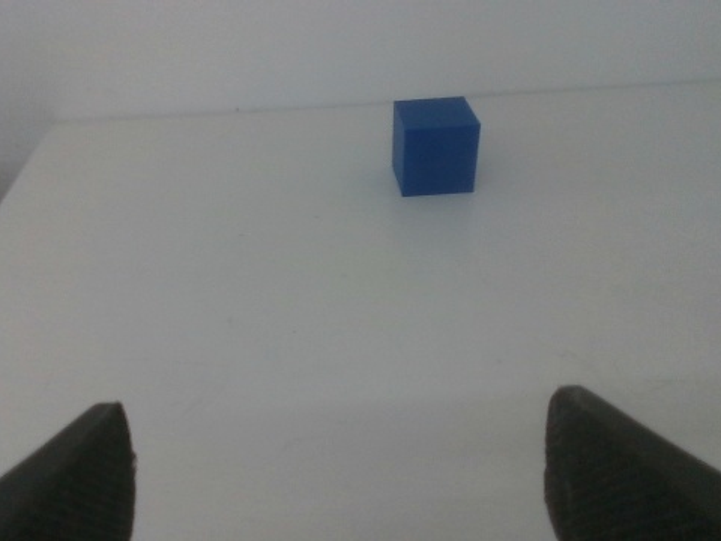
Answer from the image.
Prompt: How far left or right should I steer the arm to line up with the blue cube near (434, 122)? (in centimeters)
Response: right 7.0

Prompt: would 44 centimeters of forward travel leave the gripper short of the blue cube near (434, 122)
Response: No

